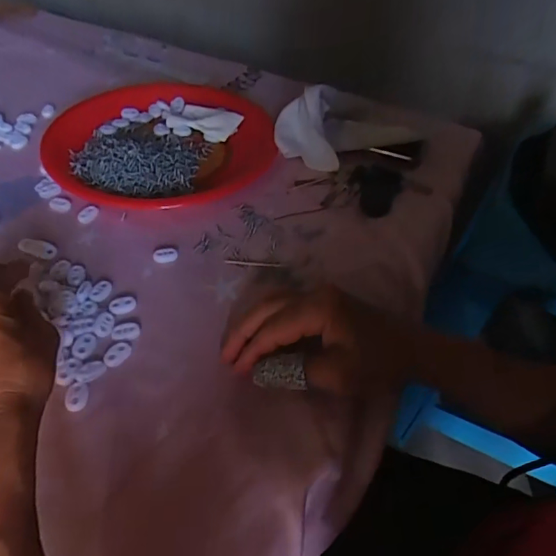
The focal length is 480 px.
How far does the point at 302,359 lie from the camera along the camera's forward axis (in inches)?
13.40

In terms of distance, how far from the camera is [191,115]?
59.5 centimetres

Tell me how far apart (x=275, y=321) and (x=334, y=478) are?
113 millimetres

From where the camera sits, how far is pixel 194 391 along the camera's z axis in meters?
0.36

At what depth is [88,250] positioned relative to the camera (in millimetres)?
451

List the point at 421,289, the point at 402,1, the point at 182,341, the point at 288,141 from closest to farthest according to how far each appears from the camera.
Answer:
the point at 182,341 < the point at 421,289 < the point at 288,141 < the point at 402,1

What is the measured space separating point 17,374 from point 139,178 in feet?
0.96

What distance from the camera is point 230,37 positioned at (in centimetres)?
96.8

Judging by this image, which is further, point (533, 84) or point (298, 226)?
point (533, 84)

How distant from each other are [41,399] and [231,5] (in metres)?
0.78

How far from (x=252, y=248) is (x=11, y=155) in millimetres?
317

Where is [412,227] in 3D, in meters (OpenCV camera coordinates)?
(0.141, -0.053, 0.506)

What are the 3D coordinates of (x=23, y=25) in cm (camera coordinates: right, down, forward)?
(-41.6, -41.2, 78.8)

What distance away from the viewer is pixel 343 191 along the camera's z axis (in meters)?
0.54

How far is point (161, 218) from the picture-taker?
1.547 feet

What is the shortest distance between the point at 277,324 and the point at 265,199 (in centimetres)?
20.2

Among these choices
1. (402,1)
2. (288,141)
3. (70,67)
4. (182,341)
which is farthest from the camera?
(402,1)

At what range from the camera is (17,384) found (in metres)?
0.26

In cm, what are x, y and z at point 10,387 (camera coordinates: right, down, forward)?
(-13.9, 5.7, 25.2)

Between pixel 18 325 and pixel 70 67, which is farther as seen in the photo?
pixel 70 67

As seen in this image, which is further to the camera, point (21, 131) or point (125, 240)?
point (21, 131)

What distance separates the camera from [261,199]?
0.51m

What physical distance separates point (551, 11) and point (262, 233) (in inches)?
22.32
